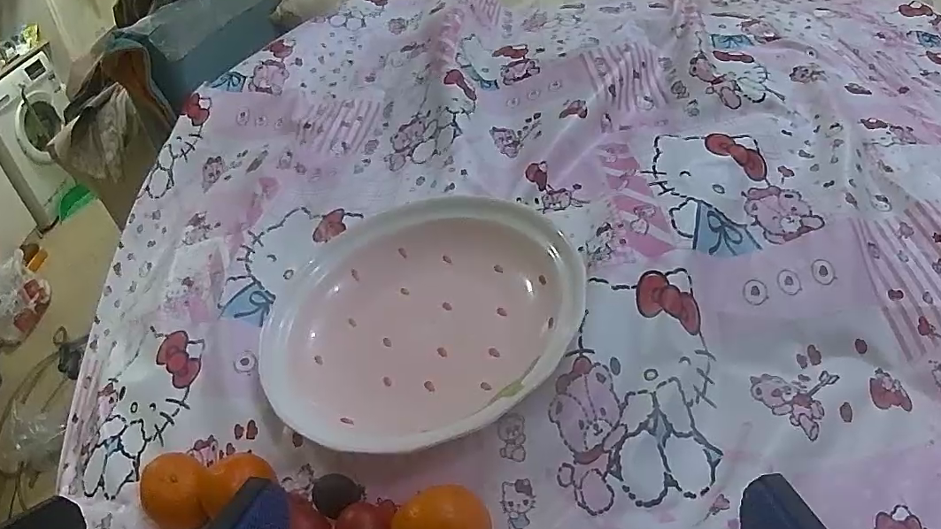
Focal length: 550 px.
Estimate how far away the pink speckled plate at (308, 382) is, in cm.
31.9
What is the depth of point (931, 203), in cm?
29.4
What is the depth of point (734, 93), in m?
0.418
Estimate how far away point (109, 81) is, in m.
0.695
